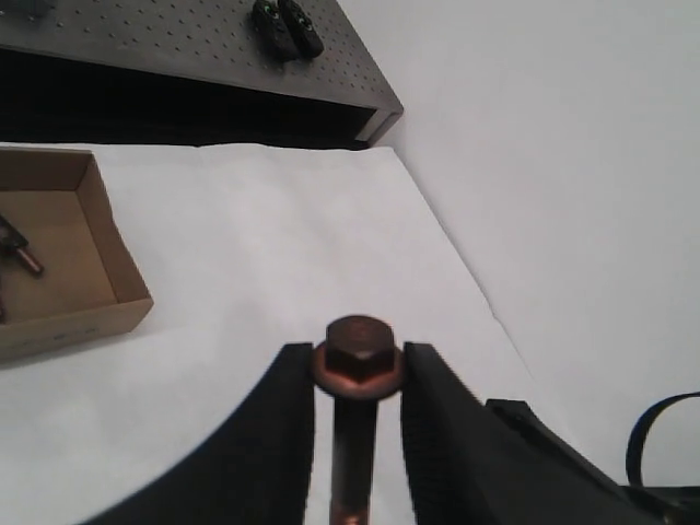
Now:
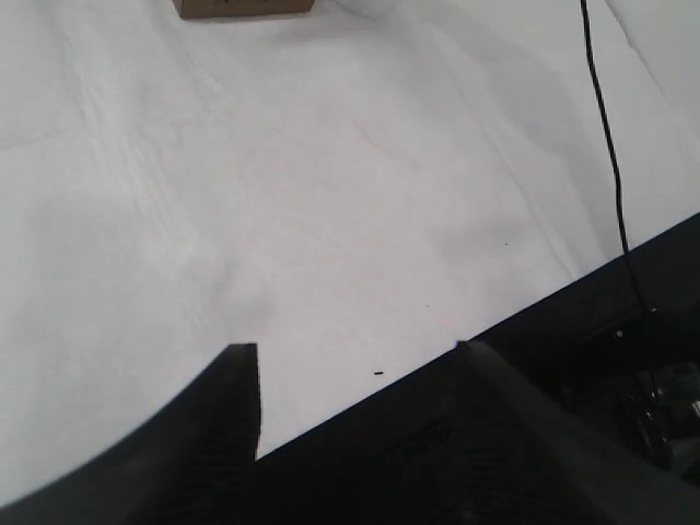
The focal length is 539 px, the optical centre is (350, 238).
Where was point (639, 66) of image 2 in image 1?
[505, 333]
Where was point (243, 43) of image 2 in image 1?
[3, 400]
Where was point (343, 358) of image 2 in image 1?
out of view
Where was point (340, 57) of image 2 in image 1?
[166, 392]
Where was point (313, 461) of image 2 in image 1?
out of view
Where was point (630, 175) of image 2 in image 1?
hidden
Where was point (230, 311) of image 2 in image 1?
out of view
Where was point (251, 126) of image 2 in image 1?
out of view
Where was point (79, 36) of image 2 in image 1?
out of view
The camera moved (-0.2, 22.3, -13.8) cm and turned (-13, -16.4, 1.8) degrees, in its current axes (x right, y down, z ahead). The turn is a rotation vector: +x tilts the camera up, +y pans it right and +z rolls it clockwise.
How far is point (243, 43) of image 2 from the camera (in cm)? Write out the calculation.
Match in image 1: (3, 400)
Lens distortion: small
Without the rotation = (3, 400) rotated by (13, 16.4, -1.8) degrees = (203, 268)
Parallax in y = 268 - 43 = 225 px
Pixels from centre = 268 - 238 = 30 px
Depth = (focal length · move down - pixels from centre · move ahead) / parallax = (539 · 22.3 - 30 · (-13.8)) / 225 = (12019.7 - (-414)) / 225 = 12433.7 / 225 = 55.3 cm
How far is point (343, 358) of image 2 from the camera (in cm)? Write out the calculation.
Match in image 1: out of view, so can't triangulate
Depth ≈ 46.9 cm
